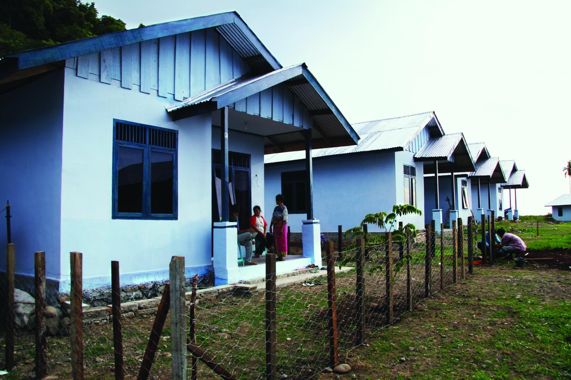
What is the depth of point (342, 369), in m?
4.445
